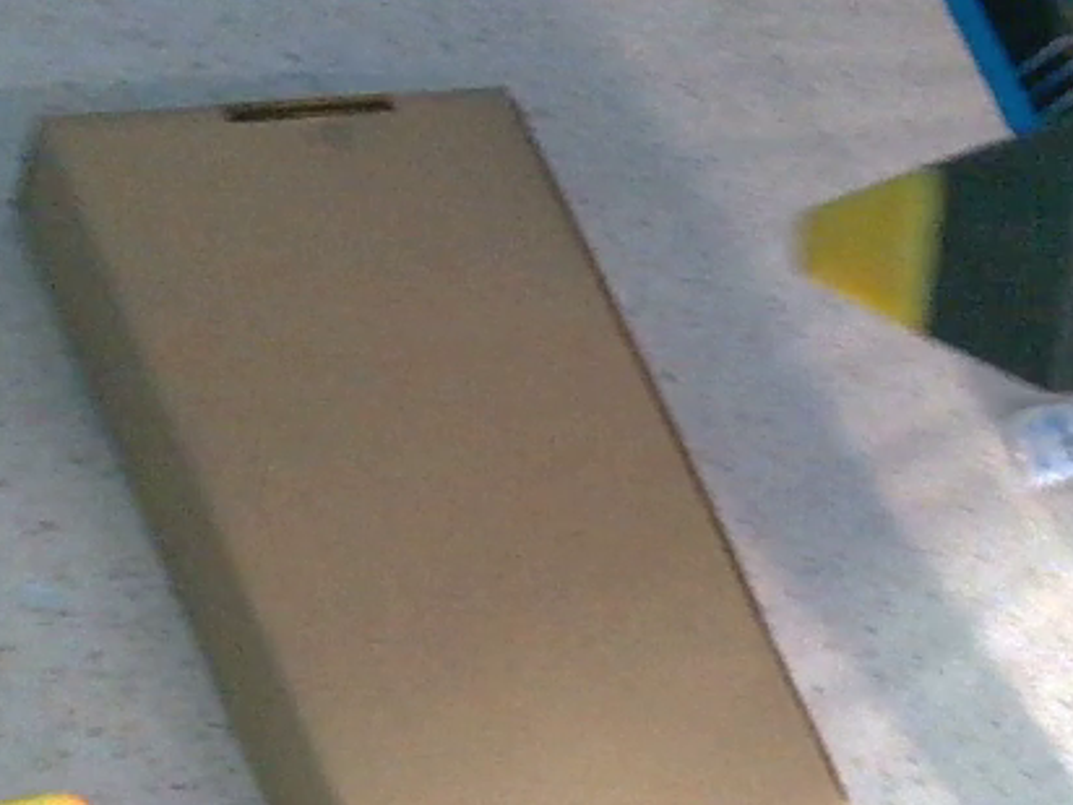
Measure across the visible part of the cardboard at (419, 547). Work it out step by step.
Physical size ≈ 16.3 cm
Opposite edges: (203, 644), (674, 435)
Apparent size = sqrt((674 - 203)^2 + (644 - 435)^2) = 515 px
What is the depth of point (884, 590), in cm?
46.3
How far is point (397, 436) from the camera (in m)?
0.289
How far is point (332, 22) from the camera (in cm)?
39.3
